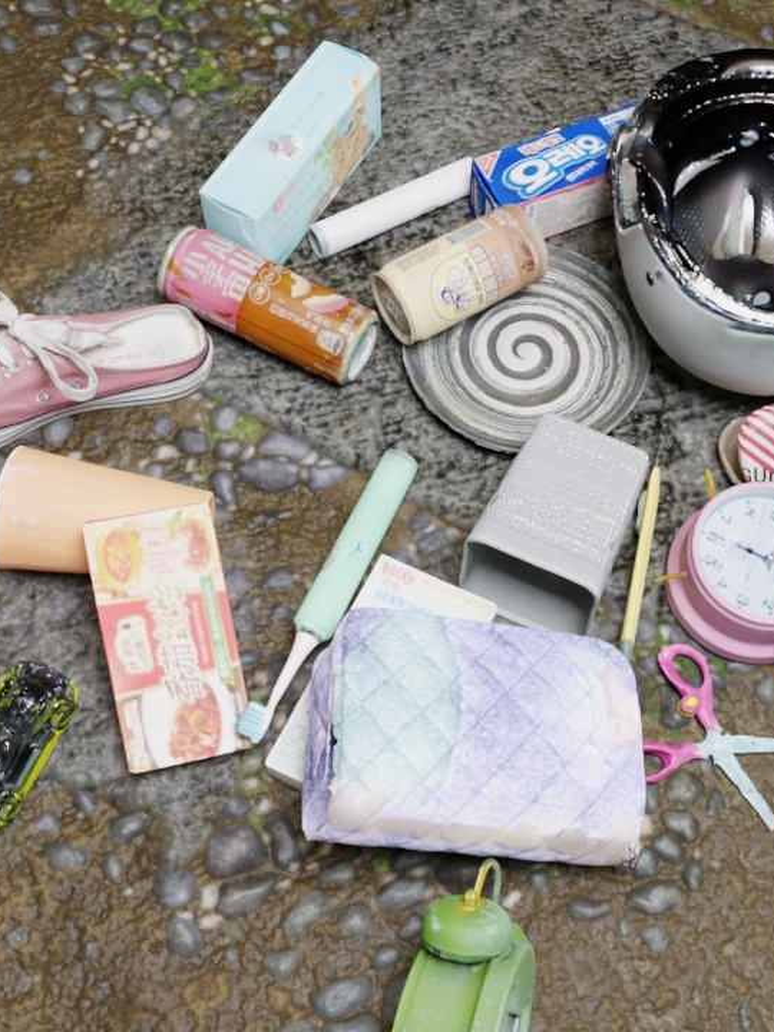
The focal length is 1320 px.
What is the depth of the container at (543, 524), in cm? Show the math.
Endpoints: (594, 430), (510, 622)
Physical size ≈ 13.6 cm
Size in pixels = √((594 − 510)² + (622 − 430)²) = 210 px
Distance = focal length × physical size / size in pixels = 1320 × 13.6 / 210 = 85.5 cm
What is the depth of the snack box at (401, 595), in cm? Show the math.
Endpoints: (419, 570), (297, 789)
Physical size ≈ 15.7 cm
Size in pixels = √((419 − 297)² + (789 − 570)²) = 251 px
Distance = focal length × physical size / size in pixels = 1320 × 15.7 / 251 = 82.6 cm
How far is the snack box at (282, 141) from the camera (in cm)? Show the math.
Endpoints: (370, 58), (231, 240)
Physical size ≈ 16.9 cm
Size in pixels = √((370 − 231)² + (240 − 58)²) = 229 px
Distance = focal length × physical size / size in pixels = 1320 × 16.9 / 229 = 97.4 cm
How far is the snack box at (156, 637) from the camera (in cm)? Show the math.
Endpoints: (144, 513), (192, 762)
Physical size ≈ 15.3 cm
Size in pixels = √((192 − 144)² + (762 − 513)²) = 254 px
Distance = focal length × physical size / size in pixels = 1320 × 15.3 / 254 = 79.5 cm
